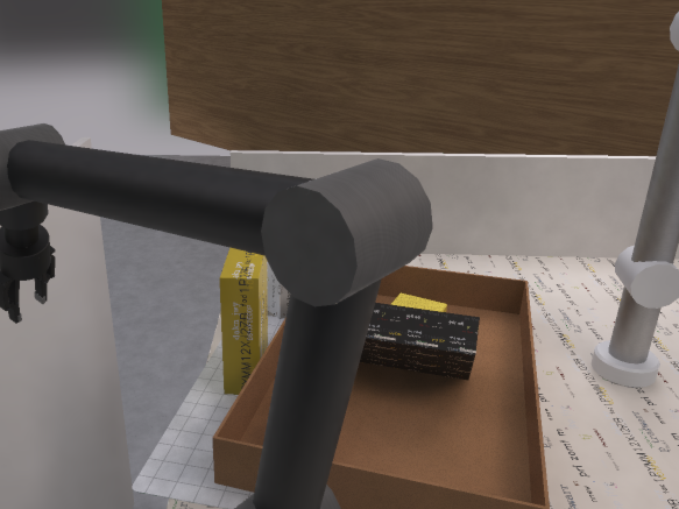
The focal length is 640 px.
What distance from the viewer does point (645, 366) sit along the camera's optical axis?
109.0cm

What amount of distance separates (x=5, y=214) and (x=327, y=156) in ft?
2.775

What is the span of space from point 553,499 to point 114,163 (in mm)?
681

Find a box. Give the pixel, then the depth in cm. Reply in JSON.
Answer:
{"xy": [422, 340], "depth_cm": 95.7}

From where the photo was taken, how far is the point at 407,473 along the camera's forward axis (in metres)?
0.869

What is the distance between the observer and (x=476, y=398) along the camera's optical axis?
1.032m

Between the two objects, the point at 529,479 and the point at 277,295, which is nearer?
the point at 529,479

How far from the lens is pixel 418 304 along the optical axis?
48.78 inches

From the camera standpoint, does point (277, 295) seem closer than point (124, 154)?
No

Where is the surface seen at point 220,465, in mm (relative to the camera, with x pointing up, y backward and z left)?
(-272, -816, 153)

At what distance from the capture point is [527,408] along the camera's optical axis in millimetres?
1000

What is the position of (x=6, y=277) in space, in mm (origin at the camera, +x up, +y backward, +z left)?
(-30, -793, 430)

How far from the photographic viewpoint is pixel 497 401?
1.030m

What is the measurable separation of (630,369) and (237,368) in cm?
63.0

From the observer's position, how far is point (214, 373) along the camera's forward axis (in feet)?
3.477

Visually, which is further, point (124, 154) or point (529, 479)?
point (529, 479)

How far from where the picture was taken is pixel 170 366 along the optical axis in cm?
255.2

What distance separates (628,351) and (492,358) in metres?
0.210
